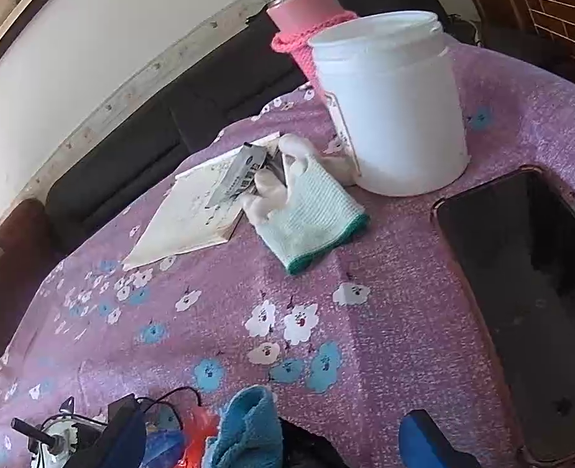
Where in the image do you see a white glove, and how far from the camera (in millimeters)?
(309, 215), 249 millimeters

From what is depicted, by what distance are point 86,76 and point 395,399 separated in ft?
5.922

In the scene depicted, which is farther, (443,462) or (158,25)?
(158,25)

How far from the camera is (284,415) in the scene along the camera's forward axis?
0.173m

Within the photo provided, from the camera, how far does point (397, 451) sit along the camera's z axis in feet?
0.415

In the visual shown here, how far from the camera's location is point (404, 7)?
1137 millimetres

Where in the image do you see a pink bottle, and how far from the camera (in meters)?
(302, 16), 0.334 meters

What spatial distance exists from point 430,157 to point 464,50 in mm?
143

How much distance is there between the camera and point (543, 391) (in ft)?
0.366

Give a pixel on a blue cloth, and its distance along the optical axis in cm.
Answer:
[247, 446], 11.3 cm

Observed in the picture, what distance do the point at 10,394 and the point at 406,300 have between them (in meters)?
0.562

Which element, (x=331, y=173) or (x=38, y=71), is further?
(x=38, y=71)

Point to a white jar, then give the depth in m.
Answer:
(393, 109), 0.203 m

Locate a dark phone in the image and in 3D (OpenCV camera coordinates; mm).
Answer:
(556,315), at (114, 28, 130)

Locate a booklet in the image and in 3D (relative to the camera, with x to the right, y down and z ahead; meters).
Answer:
(189, 215), at (-0.111, -0.023, 0.432)

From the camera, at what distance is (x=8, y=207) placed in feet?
5.799

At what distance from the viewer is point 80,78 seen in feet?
4.788

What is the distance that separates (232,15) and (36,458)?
1.599 m

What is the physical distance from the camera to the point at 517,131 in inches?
8.40

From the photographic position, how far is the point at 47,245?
1.629 meters

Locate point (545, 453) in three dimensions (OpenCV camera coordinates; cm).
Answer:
(9.3, 7.0, 9.4)

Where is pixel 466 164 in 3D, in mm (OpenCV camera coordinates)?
(117, -50, 230)

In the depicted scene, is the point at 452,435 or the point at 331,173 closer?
the point at 452,435
